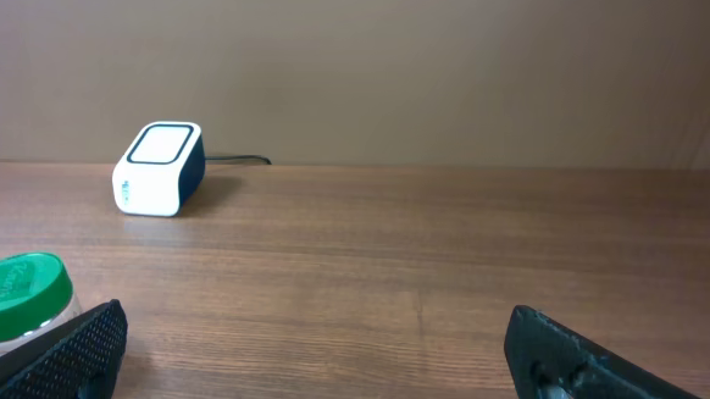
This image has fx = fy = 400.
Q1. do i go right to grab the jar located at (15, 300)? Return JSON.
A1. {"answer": false}

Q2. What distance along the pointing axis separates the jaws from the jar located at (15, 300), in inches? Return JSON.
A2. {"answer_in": 4.8}

